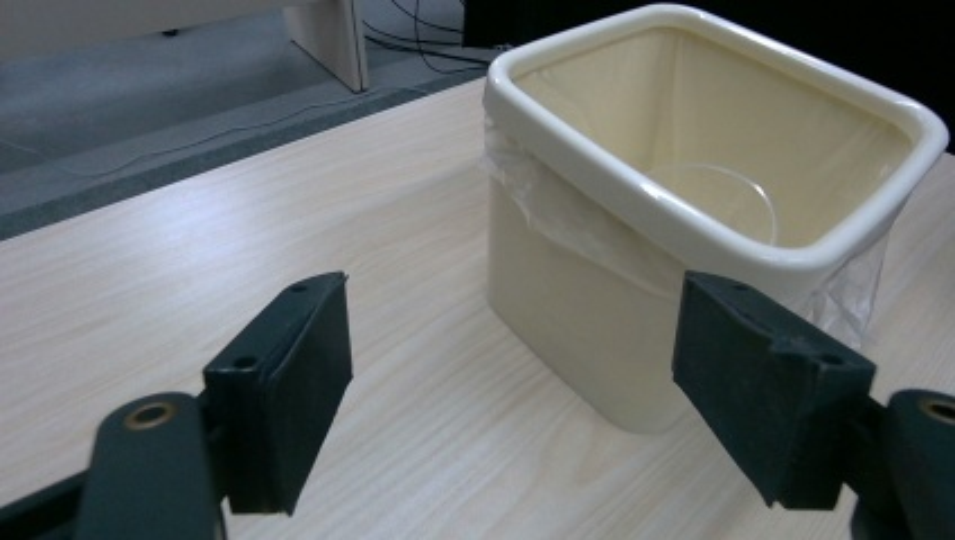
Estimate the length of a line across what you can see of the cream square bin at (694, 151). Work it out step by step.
Actual span ≈ 21.5 cm
Opposite edges: (586, 398), (751, 31)
Apparent span = √((751 - 586)² + (398 - 31)²) = 402 px
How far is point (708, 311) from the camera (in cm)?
8.6
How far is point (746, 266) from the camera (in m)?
0.152
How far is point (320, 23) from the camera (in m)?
1.742
